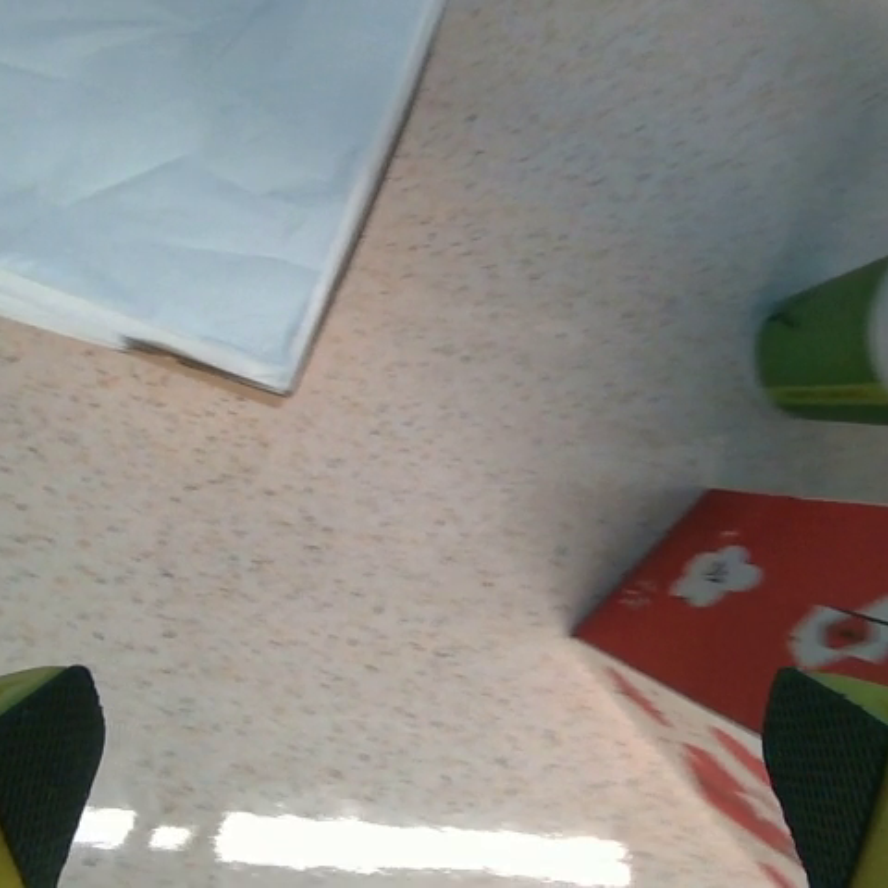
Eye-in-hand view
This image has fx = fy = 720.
Query: do the fingertips overshoot the green cup seen at (814, 361) when the gripper goes 10 centimetres forward? (yes/no)
Result: no
Query: If the goal is clearance from the green cup seen at (814, 361), is the correct sideways move for the gripper right or left?
Result: left
